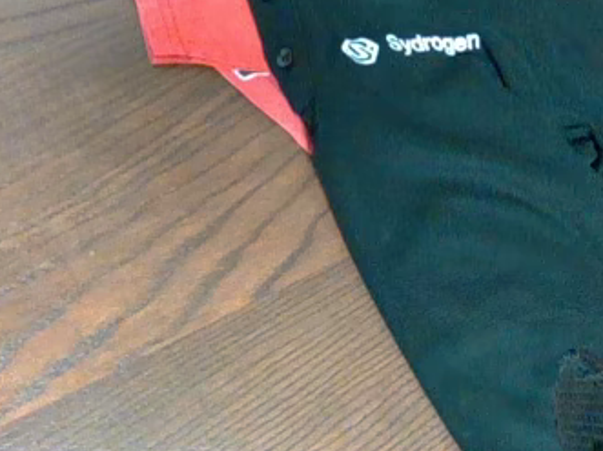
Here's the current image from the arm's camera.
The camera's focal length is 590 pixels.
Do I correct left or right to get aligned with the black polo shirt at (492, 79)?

right

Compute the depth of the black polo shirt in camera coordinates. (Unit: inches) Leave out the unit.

14.0

